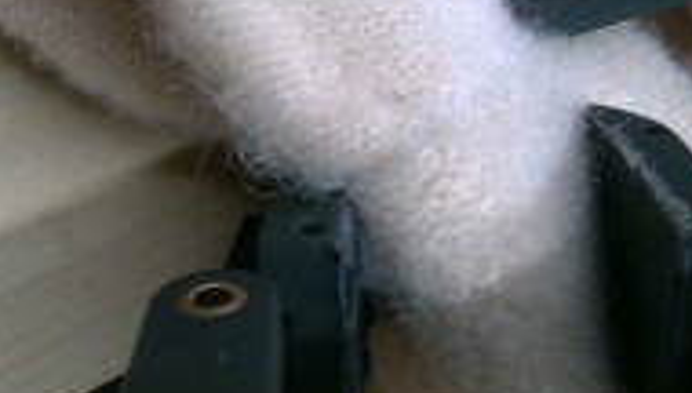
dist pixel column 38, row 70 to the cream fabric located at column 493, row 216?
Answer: approx. 0.057 metres
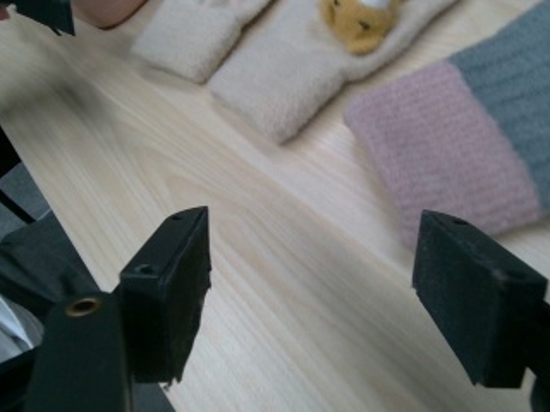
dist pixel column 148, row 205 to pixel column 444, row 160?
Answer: approx. 0.159 metres
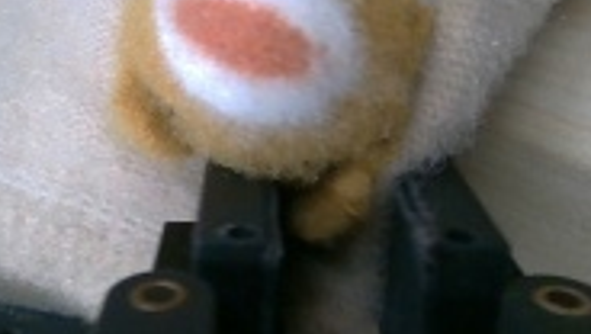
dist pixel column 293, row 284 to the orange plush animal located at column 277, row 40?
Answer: approx. 0.030 metres
